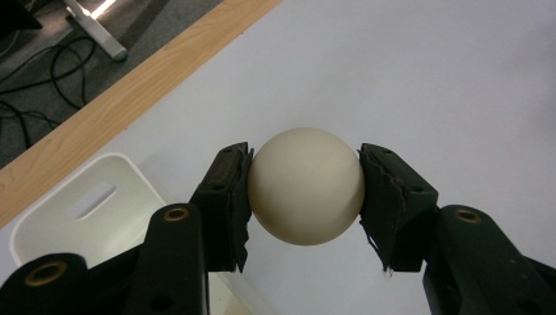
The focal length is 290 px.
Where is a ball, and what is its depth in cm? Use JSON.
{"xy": [304, 188], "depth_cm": 8.7}
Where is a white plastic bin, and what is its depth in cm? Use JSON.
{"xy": [46, 227], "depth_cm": 22.1}
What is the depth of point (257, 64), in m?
0.37
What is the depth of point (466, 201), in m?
0.27
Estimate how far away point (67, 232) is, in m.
0.24
